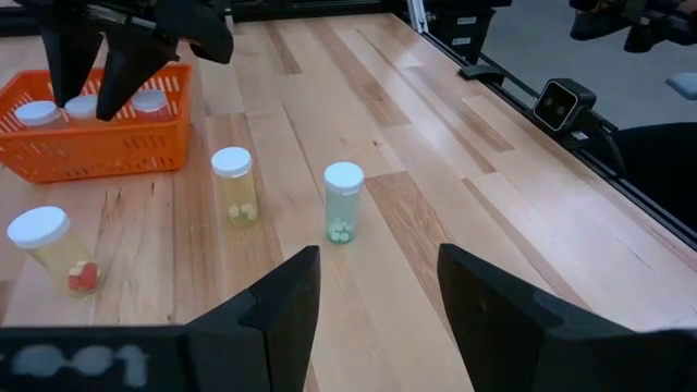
Down or up in the picture: which way must the pill bottle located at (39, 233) go to end up at the orange basket located at (136, 145)?
up
Look at the pill bottle. Is the orange basket located at (136, 145) closer to the camera than that, or farther?
farther
